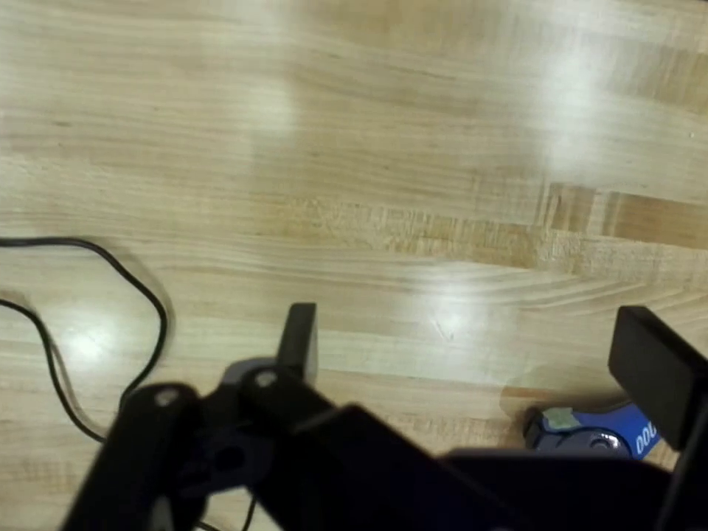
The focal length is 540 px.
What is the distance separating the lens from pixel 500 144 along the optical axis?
29.4 cm

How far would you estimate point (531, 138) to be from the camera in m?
0.294

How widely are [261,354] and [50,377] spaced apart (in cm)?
12.2

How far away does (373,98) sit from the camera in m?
0.280

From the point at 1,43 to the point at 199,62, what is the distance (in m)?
0.090

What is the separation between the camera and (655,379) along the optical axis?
5.33 inches

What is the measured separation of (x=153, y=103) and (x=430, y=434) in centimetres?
25.9

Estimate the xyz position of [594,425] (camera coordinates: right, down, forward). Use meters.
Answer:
(0.147, 0.098, 0.327)

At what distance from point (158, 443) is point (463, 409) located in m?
0.288

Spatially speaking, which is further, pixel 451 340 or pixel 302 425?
pixel 451 340

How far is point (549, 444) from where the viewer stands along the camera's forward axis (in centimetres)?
32.4

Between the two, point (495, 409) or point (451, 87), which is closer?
point (451, 87)

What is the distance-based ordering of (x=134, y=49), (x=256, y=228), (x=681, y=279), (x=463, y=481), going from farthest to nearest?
(x=681, y=279) → (x=256, y=228) → (x=134, y=49) → (x=463, y=481)

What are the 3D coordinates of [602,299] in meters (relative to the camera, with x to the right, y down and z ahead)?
(0.155, 0.021, 0.334)

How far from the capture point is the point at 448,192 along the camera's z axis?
301 mm

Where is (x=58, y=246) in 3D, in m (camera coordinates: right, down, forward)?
(-0.157, -0.010, 0.294)

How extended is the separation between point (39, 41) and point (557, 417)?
35.3 cm

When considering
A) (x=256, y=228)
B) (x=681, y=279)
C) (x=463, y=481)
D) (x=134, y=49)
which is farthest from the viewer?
(x=681, y=279)

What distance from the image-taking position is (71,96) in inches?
10.60

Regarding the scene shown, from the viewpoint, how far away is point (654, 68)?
11.28 inches

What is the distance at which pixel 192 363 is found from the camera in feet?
1.065

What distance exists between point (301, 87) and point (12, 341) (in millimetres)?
215

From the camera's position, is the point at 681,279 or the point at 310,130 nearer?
the point at 310,130
